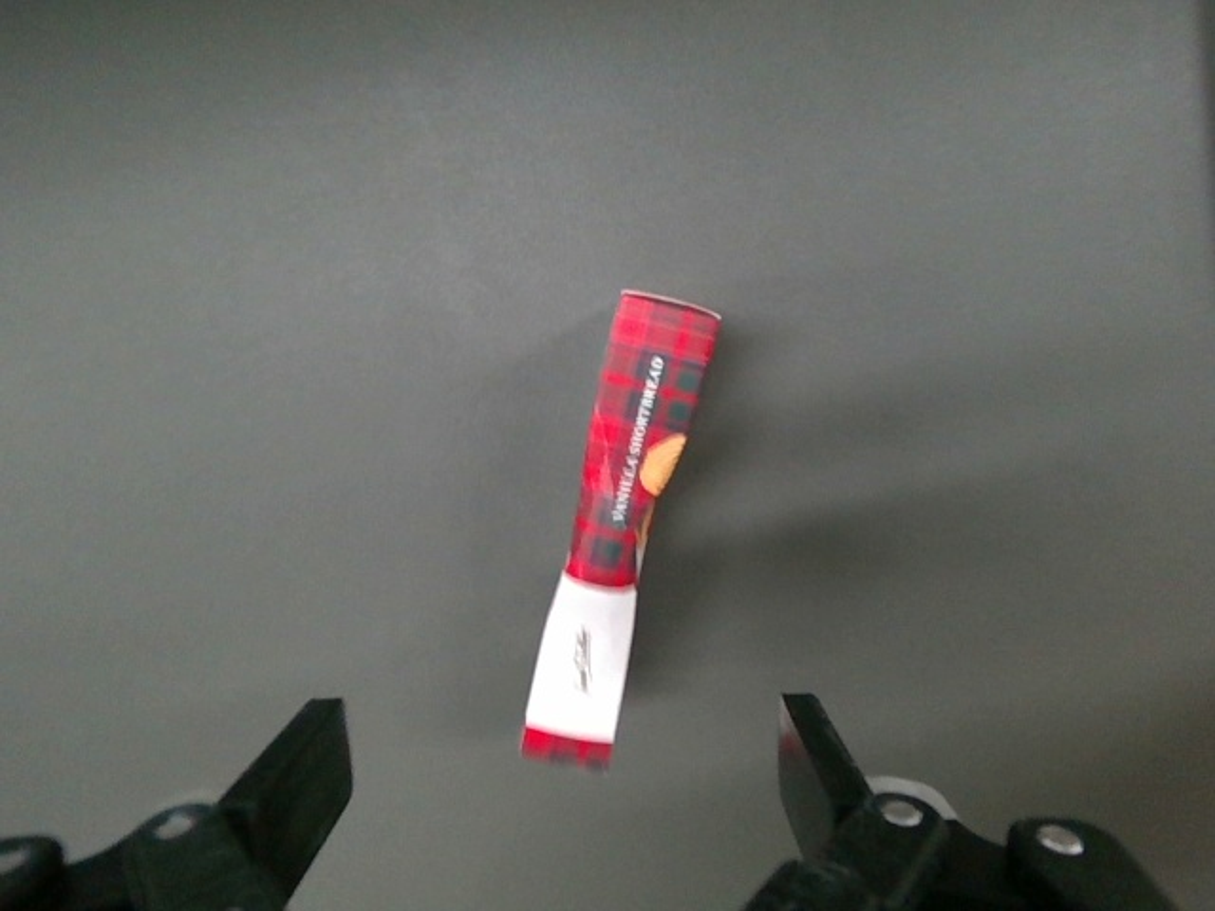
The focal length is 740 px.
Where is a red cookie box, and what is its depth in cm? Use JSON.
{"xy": [617, 528], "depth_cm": 30.2}
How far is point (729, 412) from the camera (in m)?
0.40
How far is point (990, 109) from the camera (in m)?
0.37
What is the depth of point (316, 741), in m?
0.13
